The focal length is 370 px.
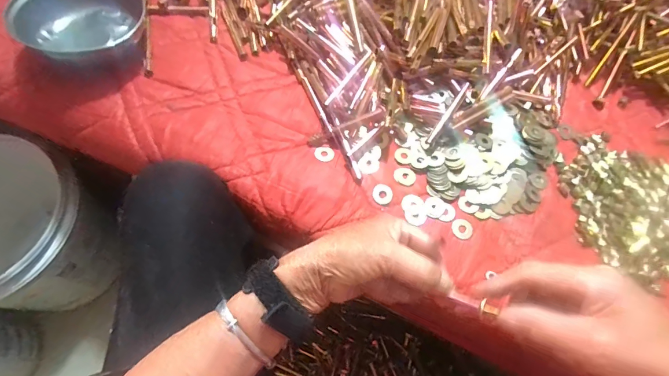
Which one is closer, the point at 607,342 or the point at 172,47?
the point at 607,342

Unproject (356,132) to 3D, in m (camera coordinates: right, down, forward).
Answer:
(0.026, -0.064, 0.432)

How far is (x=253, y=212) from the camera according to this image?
0.396m

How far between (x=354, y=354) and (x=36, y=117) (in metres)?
0.553

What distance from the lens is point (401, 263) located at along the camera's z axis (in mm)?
280

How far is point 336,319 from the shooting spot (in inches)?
25.79

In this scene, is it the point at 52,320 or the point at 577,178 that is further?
the point at 52,320

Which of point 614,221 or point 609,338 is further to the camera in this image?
point 614,221

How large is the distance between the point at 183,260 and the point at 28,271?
36.9 centimetres

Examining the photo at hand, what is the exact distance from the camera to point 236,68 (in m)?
0.463

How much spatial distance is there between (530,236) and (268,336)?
0.935ft

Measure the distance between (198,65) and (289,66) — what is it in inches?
4.35

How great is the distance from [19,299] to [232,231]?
0.454 meters

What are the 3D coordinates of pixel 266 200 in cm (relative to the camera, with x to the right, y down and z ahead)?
(-7.3, 1.3, 39.7)

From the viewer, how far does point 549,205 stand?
0.411m

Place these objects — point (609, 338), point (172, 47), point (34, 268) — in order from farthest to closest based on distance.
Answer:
point (34, 268) > point (172, 47) > point (609, 338)

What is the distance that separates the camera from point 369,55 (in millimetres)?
436

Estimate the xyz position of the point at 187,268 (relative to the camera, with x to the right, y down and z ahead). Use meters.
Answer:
(-0.139, 0.076, 0.351)

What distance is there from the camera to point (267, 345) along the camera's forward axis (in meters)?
0.296

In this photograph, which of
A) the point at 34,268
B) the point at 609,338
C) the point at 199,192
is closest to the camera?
the point at 609,338

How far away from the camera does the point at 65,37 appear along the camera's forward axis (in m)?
0.453

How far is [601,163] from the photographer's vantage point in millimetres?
424

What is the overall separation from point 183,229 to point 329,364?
1.219 feet
